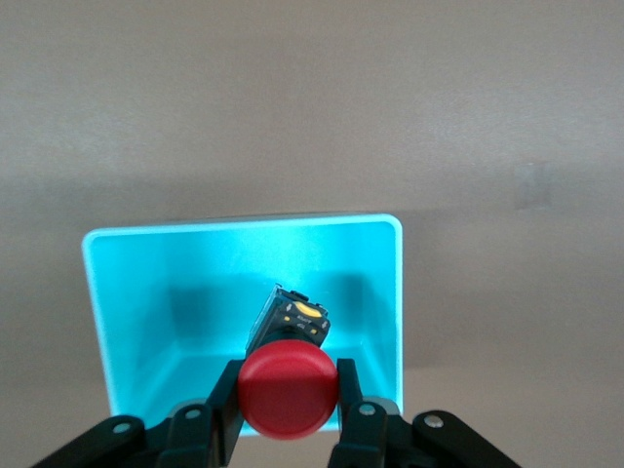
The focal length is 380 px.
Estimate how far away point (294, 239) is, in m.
0.24
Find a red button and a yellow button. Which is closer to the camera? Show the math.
Red button: at (289, 377), depth ≈ 13.2 cm
Yellow button: at (304, 309), depth ≈ 17.3 cm
Comparison: 13.2 < 17.3
Answer: red button
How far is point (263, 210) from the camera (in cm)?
23.5
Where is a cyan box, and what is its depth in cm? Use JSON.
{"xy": [180, 292], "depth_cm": 24.0}
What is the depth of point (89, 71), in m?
0.21
